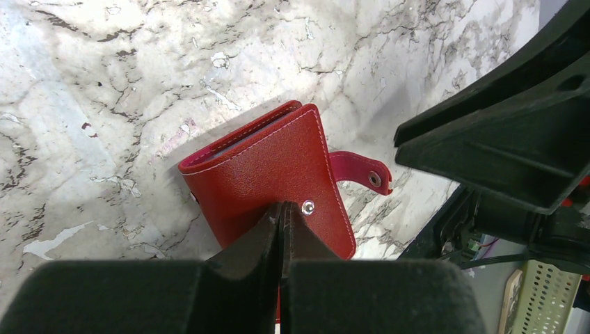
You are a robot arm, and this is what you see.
Answer this for the image: the surface at (125, 184) closer to the camera than the surface at (440, 91)?
Yes
Verify: the surface at (51, 134) has smaller depth from the camera than the surface at (381, 15).
Yes
Report the depth value at the surface at (385, 42).
8.4 in
If I'm looking through this camera, how far away is the surface at (544, 72)?
6.0 in
distance from the surface at (381, 15) to the surface at (51, 134)?
7.9 in
Distance of the surface at (203, 66) from camera < 7.3 in?
Yes
